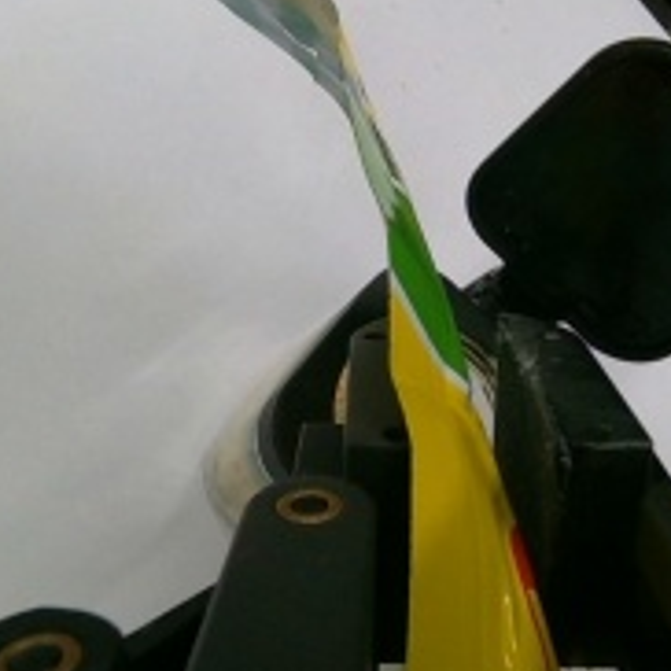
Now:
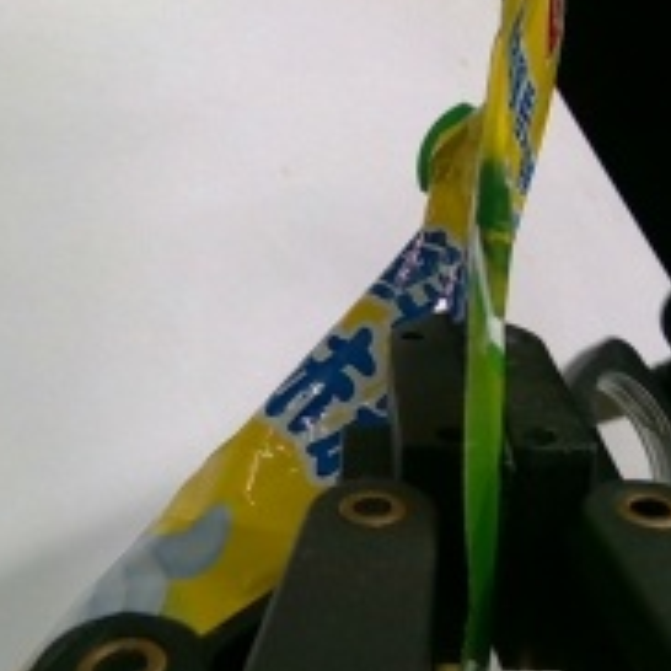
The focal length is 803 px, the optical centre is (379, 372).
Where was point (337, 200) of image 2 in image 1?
[64, 114]
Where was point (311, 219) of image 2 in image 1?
[21, 158]
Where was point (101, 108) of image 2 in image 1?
out of view
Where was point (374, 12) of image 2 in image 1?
out of view
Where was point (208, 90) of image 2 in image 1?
out of view
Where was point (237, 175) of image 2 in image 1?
out of view
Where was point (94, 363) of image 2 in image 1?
out of view
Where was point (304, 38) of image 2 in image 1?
out of view
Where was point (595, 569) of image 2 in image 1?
on the gripper
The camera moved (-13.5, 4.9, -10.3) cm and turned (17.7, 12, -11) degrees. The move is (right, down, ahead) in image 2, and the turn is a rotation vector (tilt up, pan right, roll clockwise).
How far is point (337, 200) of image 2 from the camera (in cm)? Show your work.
Match in image 1: (64, 114)
Lens distortion: small
Corrected for the turn = (64, 114) rotated by (-17.7, -12, 11) degrees = (-86, 284)
Shift in x = -86 - 337 = -423 px
Pixels from centre = -86 - 379 = -465 px
Depth = (focal length * move right - pixels from centre * move ahead) / shift = (803 * (-13.5) - (-465) * (-10.3)) / (-423) = (-10840.5 - 4789.5) / (-423) = -15630 / (-423) = 37.0 cm
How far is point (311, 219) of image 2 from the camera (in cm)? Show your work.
Match in image 1: (21, 158)
Lens distortion: small
Corrected for the turn = (21, 158) rotated by (-17.7, -12, 11) degrees = (-151, 315)
Shift in x = -151 - 311 = -462 px
Pixels from centre = -151 - 379 = -530 px
Depth = (focal length * move right - pixels from centre * move ahead) / shift = (803 * (-13.5) - (-530) * (-10.3)) / (-462) = (-10840.5 - 5459) / (-462) = -16299.5 / (-462) = 35.3 cm
